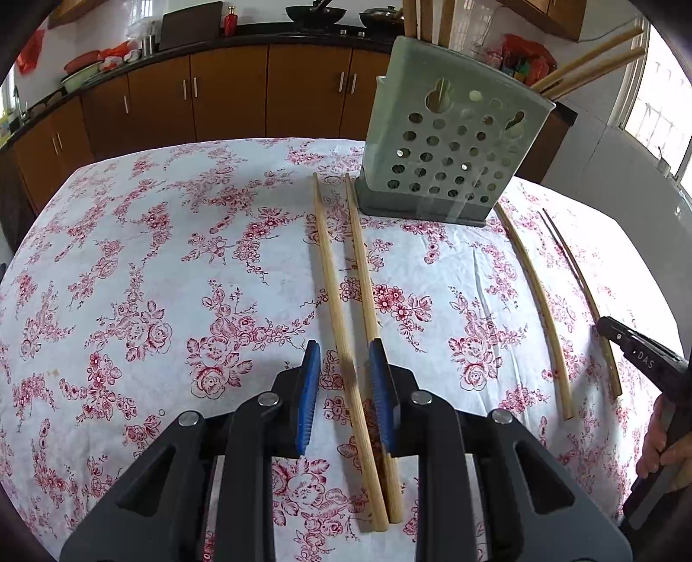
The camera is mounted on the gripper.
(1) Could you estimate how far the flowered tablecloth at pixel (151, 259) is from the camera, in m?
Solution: 0.153 m.
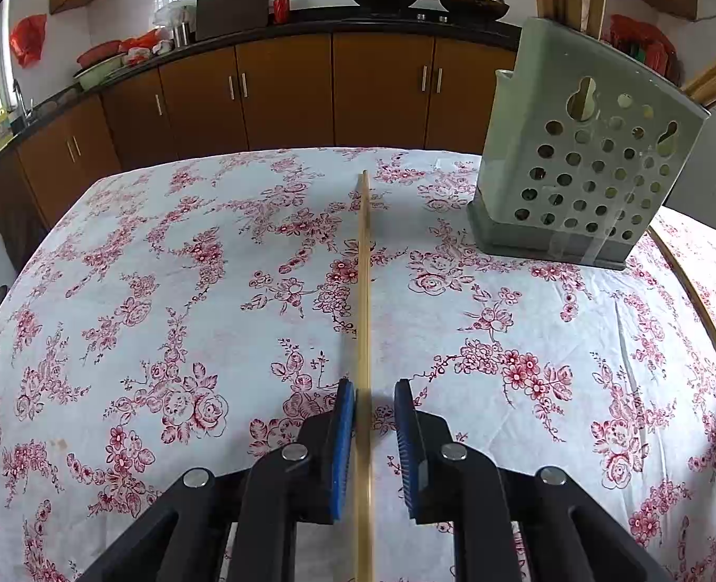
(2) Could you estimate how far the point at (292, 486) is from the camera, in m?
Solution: 0.063 m.
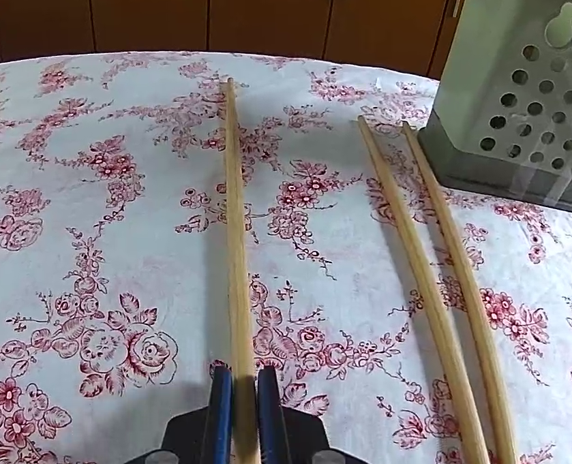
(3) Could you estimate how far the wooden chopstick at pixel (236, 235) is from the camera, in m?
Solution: 0.167 m.
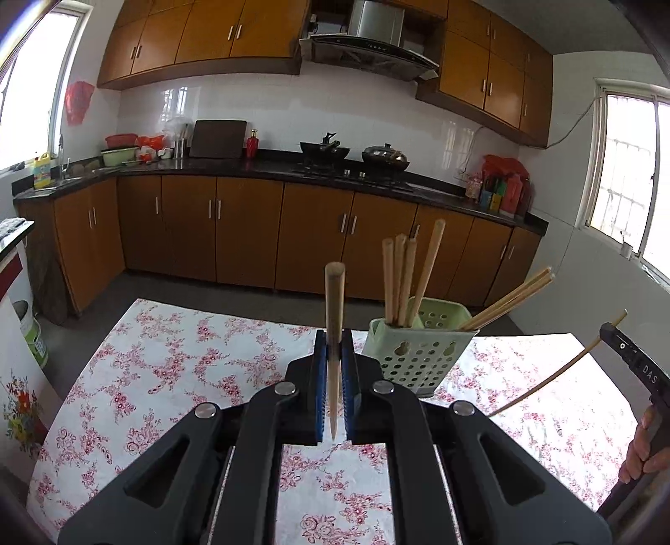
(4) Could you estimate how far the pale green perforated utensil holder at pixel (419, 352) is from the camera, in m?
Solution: 0.295 m.
